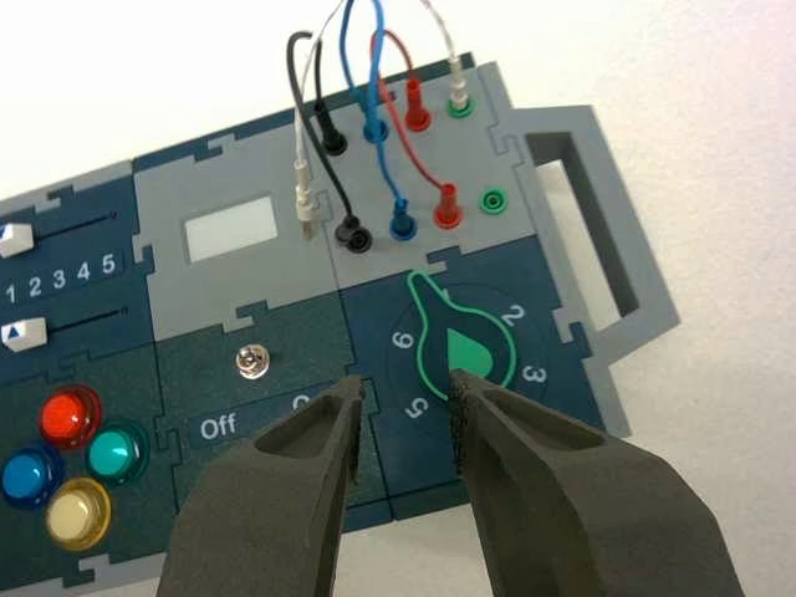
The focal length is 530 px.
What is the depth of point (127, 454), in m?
0.250
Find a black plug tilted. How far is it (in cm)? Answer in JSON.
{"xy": [347, 230], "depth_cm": 26.5}
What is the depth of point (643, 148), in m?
0.301
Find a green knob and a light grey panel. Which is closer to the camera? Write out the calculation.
Green knob: pixel (460, 342), depth ≈ 22.6 cm
Light grey panel: pixel (163, 248), depth ≈ 28.2 cm
Compare the depths: 22.6 < 28.2
Closer to the camera: green knob
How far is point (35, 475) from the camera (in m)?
0.255
